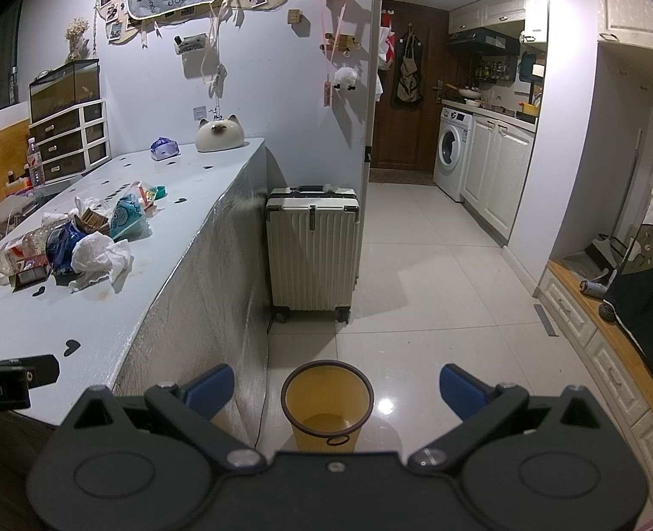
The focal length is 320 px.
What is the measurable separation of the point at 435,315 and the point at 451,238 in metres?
0.894

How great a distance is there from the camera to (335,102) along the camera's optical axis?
1.122 metres

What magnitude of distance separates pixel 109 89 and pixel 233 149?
0.743 metres

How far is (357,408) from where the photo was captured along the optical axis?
0.866 m

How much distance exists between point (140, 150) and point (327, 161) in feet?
2.724

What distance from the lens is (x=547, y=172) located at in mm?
1410

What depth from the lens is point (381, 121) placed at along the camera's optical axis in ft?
10.048

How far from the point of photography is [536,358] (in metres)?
1.181

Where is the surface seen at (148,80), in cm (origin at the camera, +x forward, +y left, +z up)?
(100.5, 73.9, 78.1)

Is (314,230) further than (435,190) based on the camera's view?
No

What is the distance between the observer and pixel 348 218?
1.144 meters

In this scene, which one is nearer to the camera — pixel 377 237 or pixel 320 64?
pixel 320 64

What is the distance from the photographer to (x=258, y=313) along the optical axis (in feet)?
3.479

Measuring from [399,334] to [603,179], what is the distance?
1.378 m

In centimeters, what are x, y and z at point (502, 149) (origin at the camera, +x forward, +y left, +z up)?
(186.9, -121.0, 83.3)

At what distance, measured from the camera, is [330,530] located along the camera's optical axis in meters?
0.036

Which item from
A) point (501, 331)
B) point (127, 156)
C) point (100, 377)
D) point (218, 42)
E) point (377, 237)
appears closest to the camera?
point (100, 377)

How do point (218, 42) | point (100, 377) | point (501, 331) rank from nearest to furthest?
1. point (100, 377)
2. point (218, 42)
3. point (501, 331)

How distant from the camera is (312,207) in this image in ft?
3.693

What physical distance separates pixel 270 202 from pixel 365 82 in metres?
0.595

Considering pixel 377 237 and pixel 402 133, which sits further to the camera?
pixel 402 133

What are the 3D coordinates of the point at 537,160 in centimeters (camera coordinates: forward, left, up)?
(148.9, -121.6, 64.0)

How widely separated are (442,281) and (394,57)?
238.6cm
